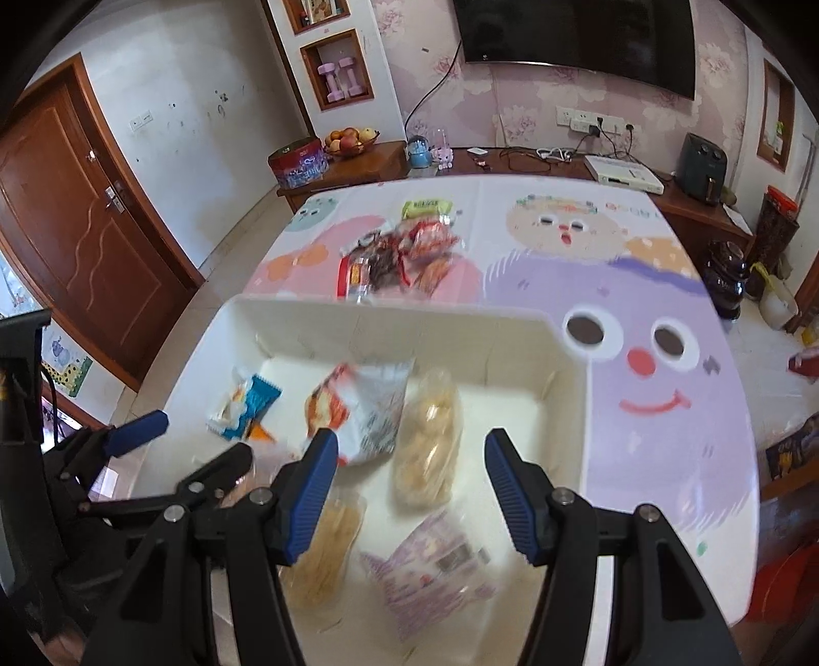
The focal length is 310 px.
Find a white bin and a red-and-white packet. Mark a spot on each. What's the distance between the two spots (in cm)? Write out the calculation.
White bin: at (388, 318), depth ~ 23.1 cm
Red-and-white packet: at (363, 410), depth ~ 21.3 cm
Difference across the image ~ 6.7 cm
Depth difference = 23.1 - 21.3 = 1.8 cm
Total distance = sqrt(difference across the image**2 + depth difference**2) = sqrt(6.7**2 + 1.8**2) = 6.9 cm
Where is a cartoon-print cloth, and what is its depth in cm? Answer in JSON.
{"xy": [639, 307], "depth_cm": 27.3}
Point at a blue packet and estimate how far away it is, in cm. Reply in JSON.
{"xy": [245, 404], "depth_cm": 26.9}
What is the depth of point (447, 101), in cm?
110.8
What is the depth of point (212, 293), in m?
1.693
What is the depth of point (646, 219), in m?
0.354
